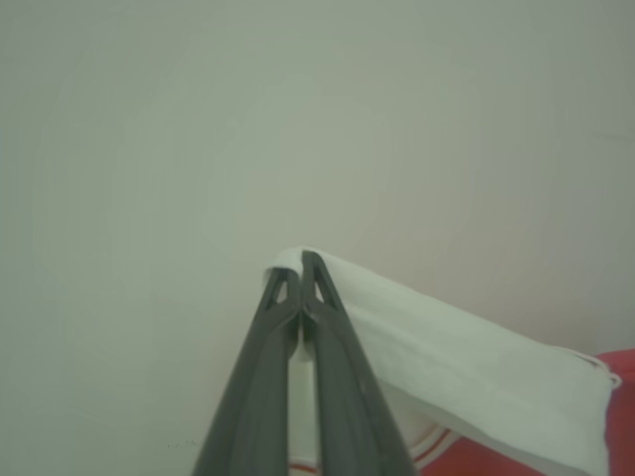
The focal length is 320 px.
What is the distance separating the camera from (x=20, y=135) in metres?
0.22

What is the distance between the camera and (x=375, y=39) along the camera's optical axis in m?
0.28

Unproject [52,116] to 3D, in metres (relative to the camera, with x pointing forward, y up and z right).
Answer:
(0.225, 0.095, -0.202)

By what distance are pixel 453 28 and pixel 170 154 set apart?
26.8 cm

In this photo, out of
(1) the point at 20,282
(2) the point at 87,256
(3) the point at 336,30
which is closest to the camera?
(1) the point at 20,282

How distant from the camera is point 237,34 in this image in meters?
0.26

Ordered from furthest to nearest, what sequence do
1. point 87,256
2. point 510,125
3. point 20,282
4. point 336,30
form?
1. point 510,125
2. point 336,30
3. point 87,256
4. point 20,282

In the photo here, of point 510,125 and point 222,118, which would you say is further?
point 510,125

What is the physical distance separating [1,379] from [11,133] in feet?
0.58

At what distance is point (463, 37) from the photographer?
296 mm

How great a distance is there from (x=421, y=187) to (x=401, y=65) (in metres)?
0.11

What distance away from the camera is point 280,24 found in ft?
0.86

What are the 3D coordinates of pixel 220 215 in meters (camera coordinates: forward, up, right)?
(0.270, 0.019, -0.083)

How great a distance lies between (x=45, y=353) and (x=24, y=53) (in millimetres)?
222

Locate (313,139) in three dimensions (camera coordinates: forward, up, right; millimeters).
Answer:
(280, 85, -4)

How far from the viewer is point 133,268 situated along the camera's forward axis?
0.823 ft

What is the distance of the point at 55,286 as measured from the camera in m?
0.21

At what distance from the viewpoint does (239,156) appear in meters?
0.27

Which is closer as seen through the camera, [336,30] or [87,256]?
[87,256]

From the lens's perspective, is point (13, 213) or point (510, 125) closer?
point (13, 213)

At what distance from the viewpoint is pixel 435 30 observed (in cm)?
29.0

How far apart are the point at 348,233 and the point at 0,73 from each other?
307 mm

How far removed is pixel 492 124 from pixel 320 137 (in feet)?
0.54
